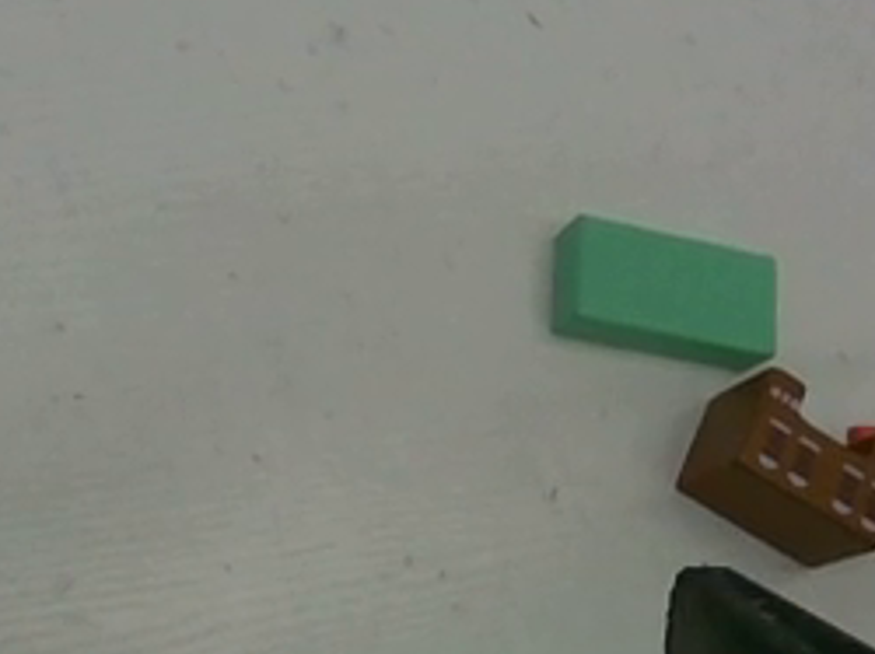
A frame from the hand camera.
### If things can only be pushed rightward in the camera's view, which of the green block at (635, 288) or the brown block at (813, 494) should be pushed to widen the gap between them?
The brown block.

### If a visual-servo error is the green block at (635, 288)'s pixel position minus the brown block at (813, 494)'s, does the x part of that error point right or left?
Left.

